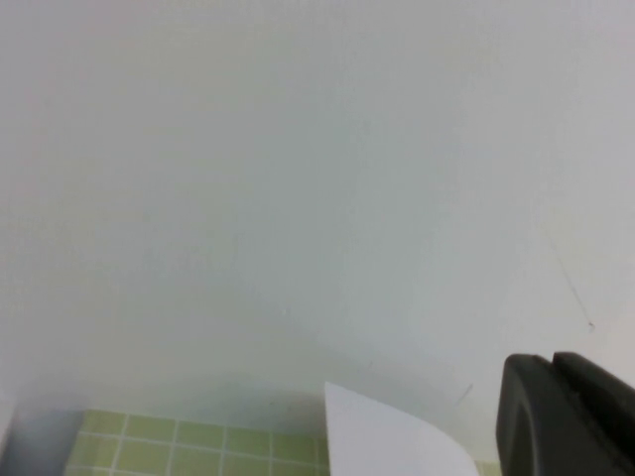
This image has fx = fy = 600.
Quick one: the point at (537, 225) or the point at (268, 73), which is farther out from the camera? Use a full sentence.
In this photo, of the point at (268, 73) and the point at (537, 225), the more distant one is the point at (537, 225).
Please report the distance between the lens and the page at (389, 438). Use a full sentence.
Relative to the camera, the page at (389, 438) sits at a depth of 564 mm.
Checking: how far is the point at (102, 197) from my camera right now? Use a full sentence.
Along the camera's viewing axis, the point at (102, 197) is 481 mm out.
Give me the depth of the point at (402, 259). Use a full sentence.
The estimated depth of the point at (402, 259) from the camera is 559 mm.
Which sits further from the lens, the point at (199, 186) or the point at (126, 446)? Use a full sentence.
Between the point at (126, 446) and the point at (199, 186), the object deeper in the scene is the point at (126, 446).
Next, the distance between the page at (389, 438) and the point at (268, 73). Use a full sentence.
distance from the page at (389, 438) to the point at (268, 73) is roughly 347 mm
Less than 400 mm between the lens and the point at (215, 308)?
no
